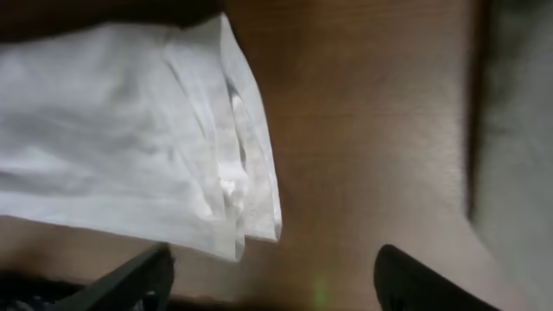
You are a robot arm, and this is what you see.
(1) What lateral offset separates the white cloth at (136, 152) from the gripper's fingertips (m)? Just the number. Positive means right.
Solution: -0.092
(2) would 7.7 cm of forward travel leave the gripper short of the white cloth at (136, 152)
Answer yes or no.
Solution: Yes
